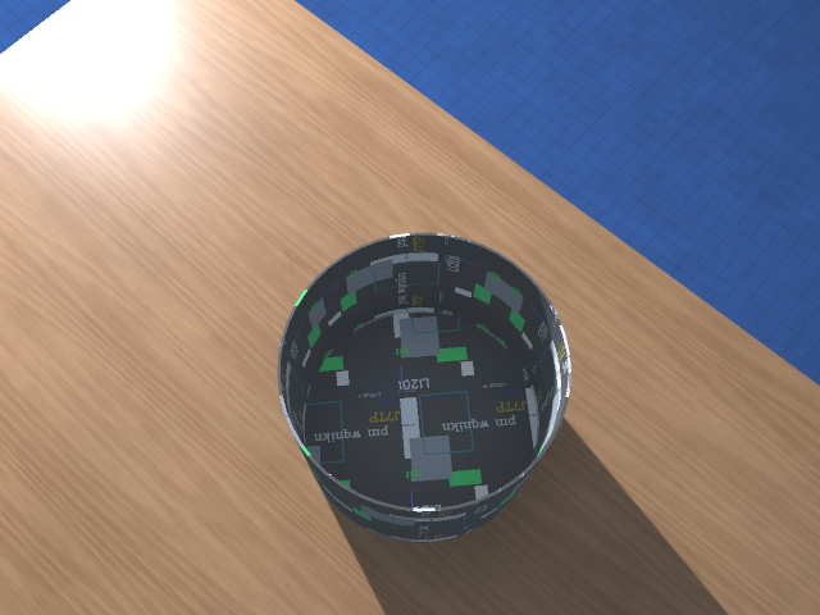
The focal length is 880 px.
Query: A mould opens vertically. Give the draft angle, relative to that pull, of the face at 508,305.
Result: 0°
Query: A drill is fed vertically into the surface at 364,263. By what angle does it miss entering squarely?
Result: 90°
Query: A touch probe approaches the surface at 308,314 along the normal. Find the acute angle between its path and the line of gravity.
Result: 90°
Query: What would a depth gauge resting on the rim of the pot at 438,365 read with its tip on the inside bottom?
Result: 9.4 cm
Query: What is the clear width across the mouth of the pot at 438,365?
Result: 12.6 cm
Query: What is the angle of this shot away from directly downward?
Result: 22°
